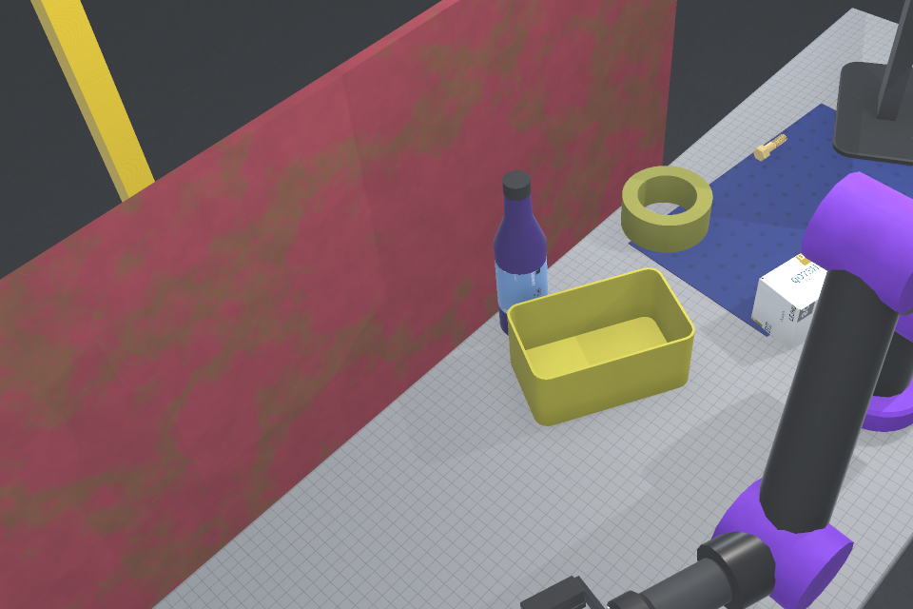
Relative to the camera, the bottle @ (518, 248) sits at a depth of one hundred nine centimetres.
Relative to the camera, the bin @ (596, 338) sits at a depth of one hundred nineteen centimetres.
Relative to the camera, the bolt @ (768, 147) sits at a depth of one hundred thirty-seven centimetres.
Relative to the camera, the surface at (778, 318) sits at a depth of one hundred fourteen centimetres.
Relative to the camera, the surface at (223, 503) sits at a depth of one hundred sixty centimetres.
Relative to the camera, the surface at (48, 335) sits at a depth of one hundred eighteen centimetres.
Looking through the camera, the surface at (799, 234) is about one hundred twenty-eight centimetres away.
The estimated depth of the surface at (845, 441) from the camera is eighty-five centimetres.
